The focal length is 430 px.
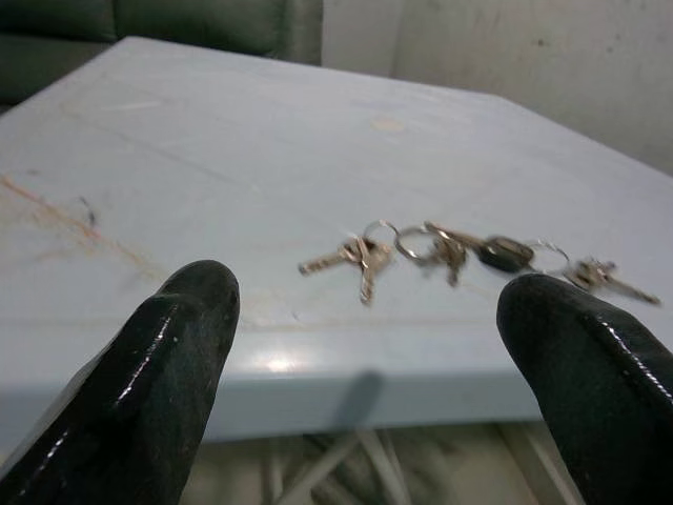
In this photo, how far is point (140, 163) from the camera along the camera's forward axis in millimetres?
331

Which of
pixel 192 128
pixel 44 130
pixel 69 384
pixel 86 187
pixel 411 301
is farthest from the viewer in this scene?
pixel 192 128

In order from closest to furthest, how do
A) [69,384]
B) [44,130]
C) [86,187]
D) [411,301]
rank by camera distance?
[69,384] → [411,301] → [86,187] → [44,130]

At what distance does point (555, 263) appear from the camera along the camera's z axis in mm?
297

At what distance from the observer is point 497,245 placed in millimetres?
285

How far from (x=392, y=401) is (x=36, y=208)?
0.774 ft

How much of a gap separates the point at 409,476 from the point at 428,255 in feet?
2.63

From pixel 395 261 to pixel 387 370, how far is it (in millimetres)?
91

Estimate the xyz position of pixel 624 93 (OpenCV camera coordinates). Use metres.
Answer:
(0.555, -0.315, 0.818)

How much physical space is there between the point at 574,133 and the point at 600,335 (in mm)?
823

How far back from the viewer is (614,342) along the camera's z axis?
0.226 ft

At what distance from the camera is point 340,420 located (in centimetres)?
18.6

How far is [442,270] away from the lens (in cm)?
26.8

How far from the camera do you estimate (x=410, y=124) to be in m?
0.58

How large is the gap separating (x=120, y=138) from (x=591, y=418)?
399 millimetres

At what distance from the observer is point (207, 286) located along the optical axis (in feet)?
0.29

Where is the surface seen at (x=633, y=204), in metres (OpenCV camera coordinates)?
(0.309, -0.053, 0.442)

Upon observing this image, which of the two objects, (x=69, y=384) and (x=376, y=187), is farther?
(x=376, y=187)

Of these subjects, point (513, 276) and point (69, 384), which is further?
point (513, 276)

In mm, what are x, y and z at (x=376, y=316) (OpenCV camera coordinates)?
(20, 32, 222)

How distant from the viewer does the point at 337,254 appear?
0.866 feet

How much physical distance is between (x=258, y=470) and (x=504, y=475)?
54.7 centimetres
